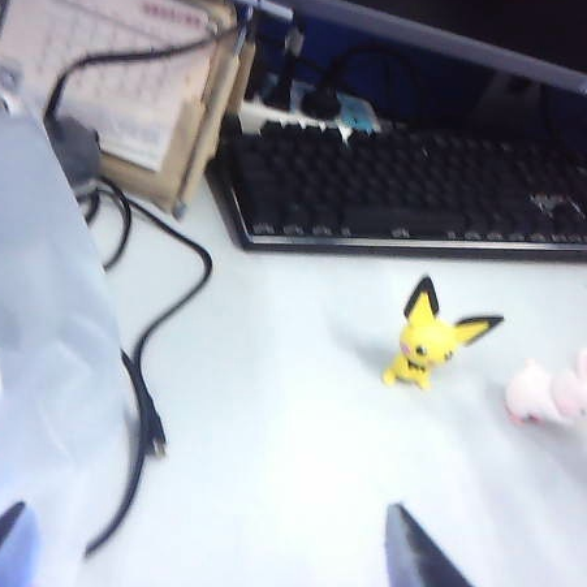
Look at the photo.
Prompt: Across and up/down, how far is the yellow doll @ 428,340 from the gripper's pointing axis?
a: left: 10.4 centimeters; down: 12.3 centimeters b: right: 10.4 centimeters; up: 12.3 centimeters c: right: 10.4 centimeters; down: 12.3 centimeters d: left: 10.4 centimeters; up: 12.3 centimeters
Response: c

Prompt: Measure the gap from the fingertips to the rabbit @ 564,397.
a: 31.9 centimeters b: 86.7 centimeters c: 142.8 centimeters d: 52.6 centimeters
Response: a

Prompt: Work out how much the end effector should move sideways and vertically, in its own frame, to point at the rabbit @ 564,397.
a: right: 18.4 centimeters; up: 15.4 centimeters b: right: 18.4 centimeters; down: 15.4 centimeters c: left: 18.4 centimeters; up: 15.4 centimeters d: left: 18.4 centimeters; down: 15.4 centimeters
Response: b

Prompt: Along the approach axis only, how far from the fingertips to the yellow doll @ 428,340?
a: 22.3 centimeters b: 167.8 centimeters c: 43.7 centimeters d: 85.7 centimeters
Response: a

